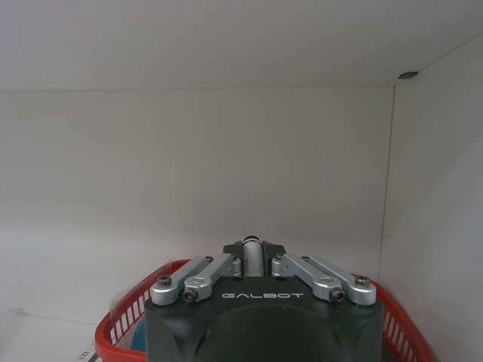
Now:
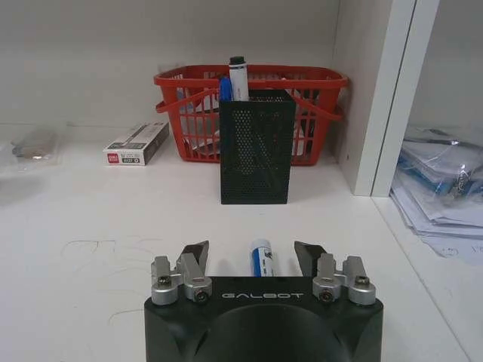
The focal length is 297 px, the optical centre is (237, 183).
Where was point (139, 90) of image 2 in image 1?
[113, 280]
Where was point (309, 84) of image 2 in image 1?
out of view
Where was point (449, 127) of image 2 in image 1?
out of view
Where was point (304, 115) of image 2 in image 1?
out of view
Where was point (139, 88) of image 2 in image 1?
[114, 278]
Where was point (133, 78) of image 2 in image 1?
[106, 265]
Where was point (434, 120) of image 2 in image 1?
out of view
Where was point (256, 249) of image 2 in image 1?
out of view
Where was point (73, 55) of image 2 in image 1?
[39, 231]
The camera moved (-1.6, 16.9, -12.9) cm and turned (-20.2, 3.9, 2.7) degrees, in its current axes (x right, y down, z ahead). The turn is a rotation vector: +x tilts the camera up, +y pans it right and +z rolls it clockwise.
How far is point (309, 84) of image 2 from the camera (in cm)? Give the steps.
In image 1: out of view, so can't triangulate
Estimated depth ~ 34.2 cm
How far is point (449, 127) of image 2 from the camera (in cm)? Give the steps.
In image 1: out of view, so can't triangulate
Estimated depth ~ 51.9 cm
